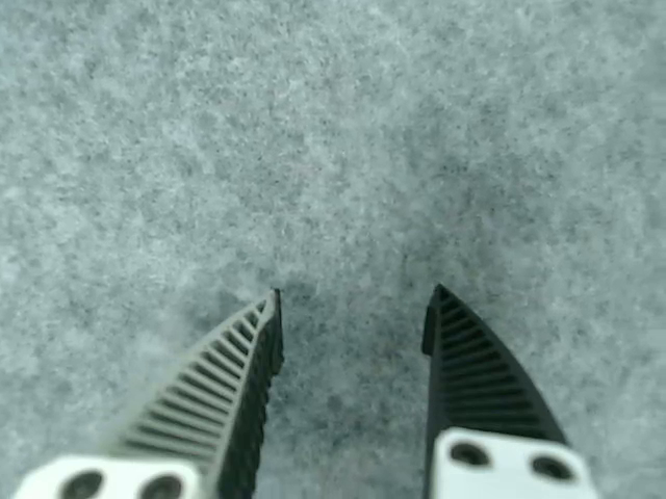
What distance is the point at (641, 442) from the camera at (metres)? About 0.142 m from the camera.
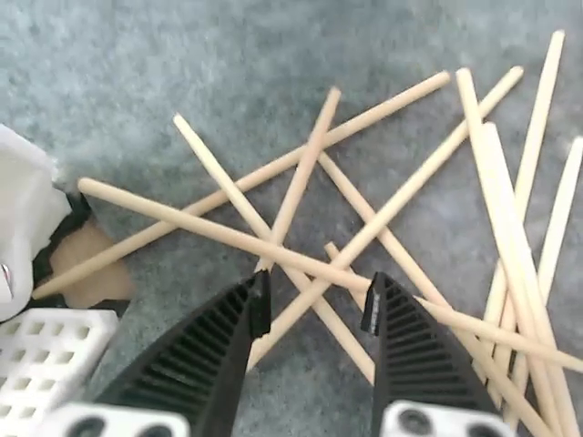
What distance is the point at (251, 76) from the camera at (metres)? About 0.187 m from the camera.
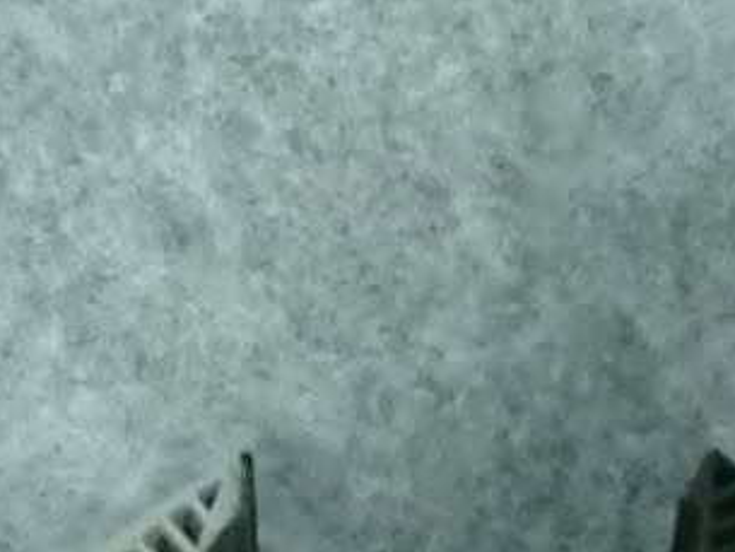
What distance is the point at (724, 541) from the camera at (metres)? About 0.108 m from the camera.
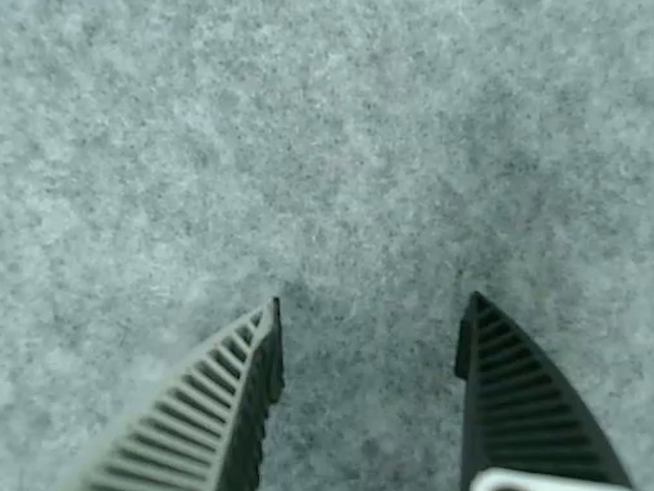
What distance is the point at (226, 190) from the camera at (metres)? About 0.115 m from the camera.
